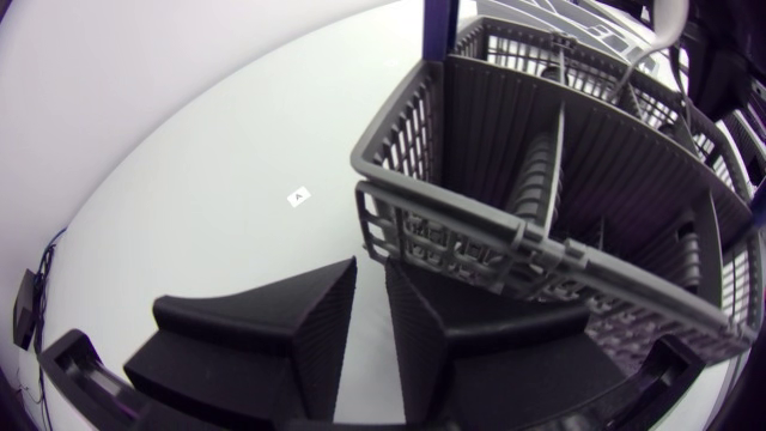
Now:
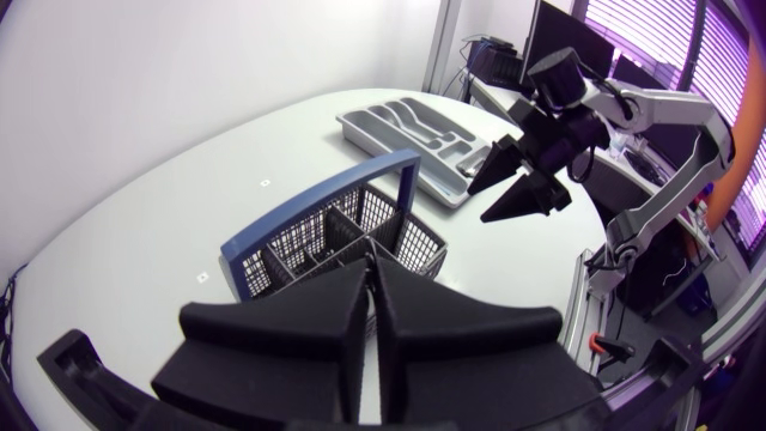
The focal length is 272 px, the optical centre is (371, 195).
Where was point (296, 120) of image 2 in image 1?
[410, 10]
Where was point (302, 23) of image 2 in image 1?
out of view
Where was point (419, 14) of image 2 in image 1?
out of view
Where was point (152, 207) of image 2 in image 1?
[219, 116]
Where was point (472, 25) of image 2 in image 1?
out of view
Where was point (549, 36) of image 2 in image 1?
out of view
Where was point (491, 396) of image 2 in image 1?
on the gripper
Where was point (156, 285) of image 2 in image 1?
[213, 220]
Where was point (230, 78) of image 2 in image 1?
out of view
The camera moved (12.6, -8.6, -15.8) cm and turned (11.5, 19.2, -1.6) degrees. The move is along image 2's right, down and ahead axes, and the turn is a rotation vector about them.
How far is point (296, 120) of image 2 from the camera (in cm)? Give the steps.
In image 1: (410, 10)
Lens distortion: too large to triangulate
Estimated depth ≈ 71.7 cm
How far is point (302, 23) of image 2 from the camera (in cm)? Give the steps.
In image 1: out of view, so can't triangulate
Estimated depth ≈ 65.7 cm
